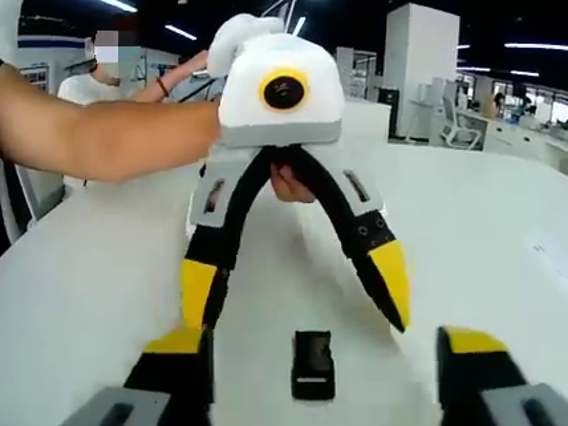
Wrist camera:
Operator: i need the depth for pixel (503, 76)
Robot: 3614 mm
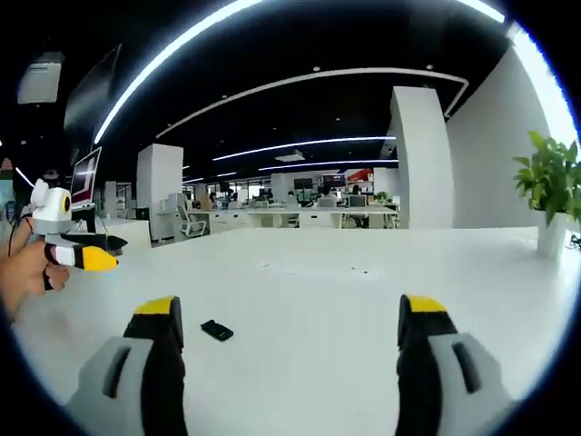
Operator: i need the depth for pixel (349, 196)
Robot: 3736 mm
